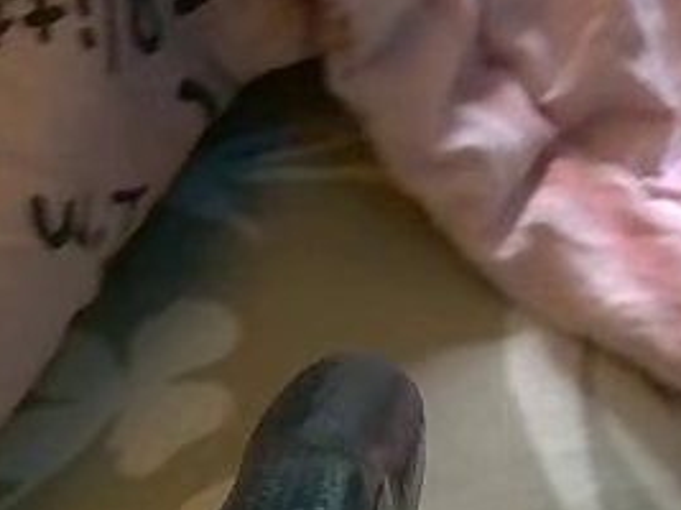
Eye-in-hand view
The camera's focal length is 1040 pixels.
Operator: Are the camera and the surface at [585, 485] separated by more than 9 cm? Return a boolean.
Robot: true
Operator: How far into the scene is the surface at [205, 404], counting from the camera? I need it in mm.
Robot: approx. 237 mm
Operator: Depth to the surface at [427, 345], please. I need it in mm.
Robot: approx. 239 mm
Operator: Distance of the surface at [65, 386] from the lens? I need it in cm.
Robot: approx. 24.0 cm
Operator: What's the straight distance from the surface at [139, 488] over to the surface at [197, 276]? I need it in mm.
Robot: approx. 53 mm
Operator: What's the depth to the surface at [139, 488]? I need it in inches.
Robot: approx. 8.9 in
